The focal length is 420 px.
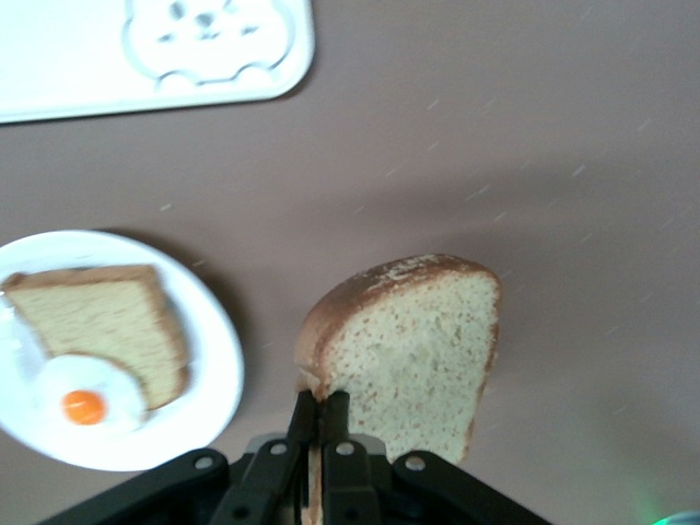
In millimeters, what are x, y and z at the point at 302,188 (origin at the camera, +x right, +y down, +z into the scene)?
(-39, -59, 330)

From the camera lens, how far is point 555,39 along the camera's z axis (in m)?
0.298

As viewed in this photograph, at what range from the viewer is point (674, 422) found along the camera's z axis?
41.3cm

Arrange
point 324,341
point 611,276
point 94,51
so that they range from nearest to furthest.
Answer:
1. point 324,341
2. point 94,51
3. point 611,276

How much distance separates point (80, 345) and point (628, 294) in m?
0.461

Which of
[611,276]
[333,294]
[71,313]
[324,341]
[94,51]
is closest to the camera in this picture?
[324,341]

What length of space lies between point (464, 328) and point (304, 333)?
73 millimetres

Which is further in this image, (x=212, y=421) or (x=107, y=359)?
(x=212, y=421)

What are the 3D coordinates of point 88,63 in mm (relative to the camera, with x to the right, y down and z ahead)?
(-185, -140, 293)

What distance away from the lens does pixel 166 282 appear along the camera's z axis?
1.059ft

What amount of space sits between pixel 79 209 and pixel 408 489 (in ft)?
1.106

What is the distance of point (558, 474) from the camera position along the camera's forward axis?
1.419 ft

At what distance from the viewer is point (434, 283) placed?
0.577 ft

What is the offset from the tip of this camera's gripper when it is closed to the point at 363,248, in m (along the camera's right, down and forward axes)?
(0.020, -0.072, 0.183)

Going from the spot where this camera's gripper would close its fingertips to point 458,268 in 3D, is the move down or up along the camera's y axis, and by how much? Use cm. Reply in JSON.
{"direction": "up", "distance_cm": 5.8}

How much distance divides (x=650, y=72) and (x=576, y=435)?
1.082 ft

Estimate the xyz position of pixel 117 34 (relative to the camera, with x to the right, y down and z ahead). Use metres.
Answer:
(-0.161, -0.158, 0.288)

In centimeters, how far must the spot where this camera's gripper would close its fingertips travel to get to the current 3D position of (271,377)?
23.5

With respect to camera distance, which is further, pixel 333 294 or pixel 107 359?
pixel 107 359

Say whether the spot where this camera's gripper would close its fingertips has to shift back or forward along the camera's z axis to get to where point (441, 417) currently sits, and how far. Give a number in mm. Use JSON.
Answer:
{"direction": "forward", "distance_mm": 22}

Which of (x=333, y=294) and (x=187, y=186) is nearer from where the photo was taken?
(x=333, y=294)

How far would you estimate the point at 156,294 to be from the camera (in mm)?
322

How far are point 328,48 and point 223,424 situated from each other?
31.5 centimetres

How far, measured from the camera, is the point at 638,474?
0.435 metres

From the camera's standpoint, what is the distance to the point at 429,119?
0.315 metres

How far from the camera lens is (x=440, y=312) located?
0.177 metres
